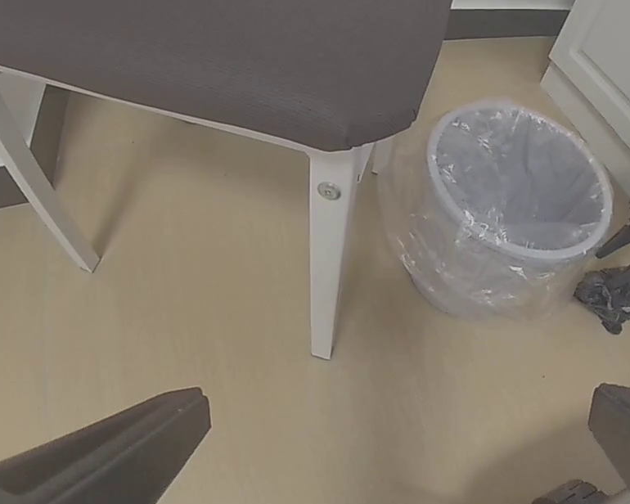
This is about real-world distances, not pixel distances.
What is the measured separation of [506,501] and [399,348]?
0.25 meters

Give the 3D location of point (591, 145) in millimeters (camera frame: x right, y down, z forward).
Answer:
(608, -224, 784)

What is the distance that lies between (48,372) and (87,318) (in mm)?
92

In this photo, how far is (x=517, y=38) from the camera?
0.99m

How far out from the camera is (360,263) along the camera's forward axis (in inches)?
25.28

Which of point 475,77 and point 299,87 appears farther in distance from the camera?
point 475,77

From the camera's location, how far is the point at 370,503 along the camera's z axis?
0.48 meters

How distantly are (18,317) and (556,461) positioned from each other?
779 millimetres

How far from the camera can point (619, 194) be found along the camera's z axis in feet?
2.38

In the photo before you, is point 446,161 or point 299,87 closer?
point 299,87

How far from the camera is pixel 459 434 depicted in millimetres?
518

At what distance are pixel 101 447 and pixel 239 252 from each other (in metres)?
0.58

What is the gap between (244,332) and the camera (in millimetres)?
584

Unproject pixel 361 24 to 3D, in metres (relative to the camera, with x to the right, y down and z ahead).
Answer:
(0.023, -0.127, 0.215)

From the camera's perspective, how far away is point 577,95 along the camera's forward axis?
774mm

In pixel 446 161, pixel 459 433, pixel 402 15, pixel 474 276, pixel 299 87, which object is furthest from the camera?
pixel 459 433

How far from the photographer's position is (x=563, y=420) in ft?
1.71

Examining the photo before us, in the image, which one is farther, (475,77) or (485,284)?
(475,77)

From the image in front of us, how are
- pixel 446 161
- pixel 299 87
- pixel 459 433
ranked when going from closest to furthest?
pixel 299 87, pixel 446 161, pixel 459 433

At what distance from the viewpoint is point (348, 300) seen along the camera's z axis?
0.61 meters

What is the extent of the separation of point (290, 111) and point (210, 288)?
0.46 meters

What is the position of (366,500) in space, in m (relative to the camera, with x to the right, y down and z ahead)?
(0.052, 0.304, 0.484)
